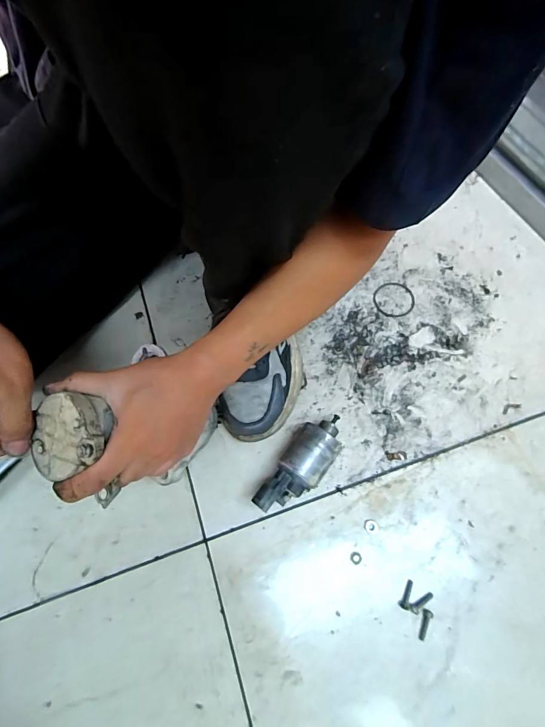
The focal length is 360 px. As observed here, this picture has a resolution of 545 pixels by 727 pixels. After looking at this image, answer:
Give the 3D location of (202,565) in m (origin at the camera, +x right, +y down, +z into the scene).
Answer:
(-0.079, 0.228, 0.404)

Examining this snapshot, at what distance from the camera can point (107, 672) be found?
371 mm

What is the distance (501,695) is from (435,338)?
0.40 meters

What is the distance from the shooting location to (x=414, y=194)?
0.24 metres

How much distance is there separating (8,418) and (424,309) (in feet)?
1.64

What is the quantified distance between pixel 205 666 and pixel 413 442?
336 mm

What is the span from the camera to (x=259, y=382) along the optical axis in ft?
1.41

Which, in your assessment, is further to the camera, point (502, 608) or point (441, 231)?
point (441, 231)

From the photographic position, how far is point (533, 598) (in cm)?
39.0

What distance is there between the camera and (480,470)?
1.434ft

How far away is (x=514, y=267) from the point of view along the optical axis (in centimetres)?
53.9

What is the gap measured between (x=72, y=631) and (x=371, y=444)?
1.281 feet

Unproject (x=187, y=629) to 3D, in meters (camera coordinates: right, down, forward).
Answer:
(-0.091, 0.285, 0.384)

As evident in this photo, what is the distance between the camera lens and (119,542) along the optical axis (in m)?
0.41

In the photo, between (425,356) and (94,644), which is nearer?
(94,644)

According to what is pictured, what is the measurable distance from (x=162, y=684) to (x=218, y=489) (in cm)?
19.5

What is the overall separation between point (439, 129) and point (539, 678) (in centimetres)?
51.5

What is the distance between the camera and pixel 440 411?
1.526 feet

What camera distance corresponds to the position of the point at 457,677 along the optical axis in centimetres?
36.2

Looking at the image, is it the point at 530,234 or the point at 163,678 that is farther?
the point at 530,234

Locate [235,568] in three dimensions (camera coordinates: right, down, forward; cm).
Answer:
(-4.1, 23.0, 40.3)
